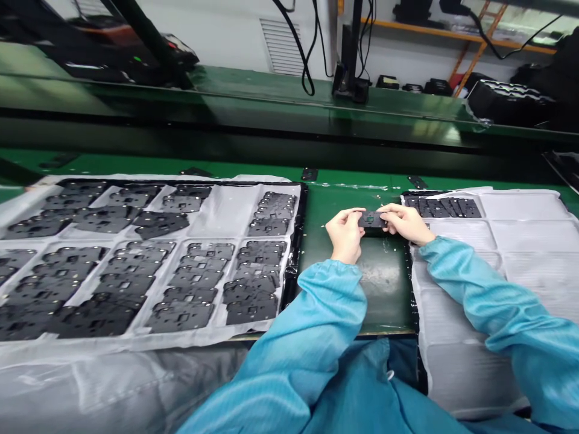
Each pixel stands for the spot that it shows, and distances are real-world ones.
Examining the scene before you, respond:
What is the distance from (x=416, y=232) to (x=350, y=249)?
12.5 cm

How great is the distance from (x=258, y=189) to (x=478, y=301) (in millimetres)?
529

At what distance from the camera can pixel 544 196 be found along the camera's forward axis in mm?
246

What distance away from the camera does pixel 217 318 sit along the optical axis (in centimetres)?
36.3

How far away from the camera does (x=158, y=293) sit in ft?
1.351

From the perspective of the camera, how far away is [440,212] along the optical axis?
342 millimetres

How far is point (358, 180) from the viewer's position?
514mm

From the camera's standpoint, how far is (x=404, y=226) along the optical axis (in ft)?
0.955

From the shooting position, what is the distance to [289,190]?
50.0cm

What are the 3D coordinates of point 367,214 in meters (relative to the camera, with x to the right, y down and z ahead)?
(0.138, -0.006, 0.339)

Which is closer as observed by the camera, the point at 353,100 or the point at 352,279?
the point at 352,279

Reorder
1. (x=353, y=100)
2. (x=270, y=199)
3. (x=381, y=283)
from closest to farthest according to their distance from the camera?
(x=381, y=283) < (x=270, y=199) < (x=353, y=100)

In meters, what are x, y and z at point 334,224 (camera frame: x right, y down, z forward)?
(0.075, 0.019, 0.340)

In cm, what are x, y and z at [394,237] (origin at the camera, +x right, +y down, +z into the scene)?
(22.2, 6.4, 37.7)

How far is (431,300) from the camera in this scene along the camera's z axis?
262mm

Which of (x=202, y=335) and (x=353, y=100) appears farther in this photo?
(x=353, y=100)

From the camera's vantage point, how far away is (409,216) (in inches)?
11.51

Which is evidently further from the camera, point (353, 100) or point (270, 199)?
point (353, 100)

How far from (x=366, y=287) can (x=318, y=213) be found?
23.3cm

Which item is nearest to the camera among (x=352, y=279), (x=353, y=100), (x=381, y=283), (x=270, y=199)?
(x=352, y=279)

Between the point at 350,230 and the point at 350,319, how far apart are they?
0.173 meters

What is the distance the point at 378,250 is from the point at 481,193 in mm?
311

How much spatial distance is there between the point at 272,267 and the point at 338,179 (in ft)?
1.106
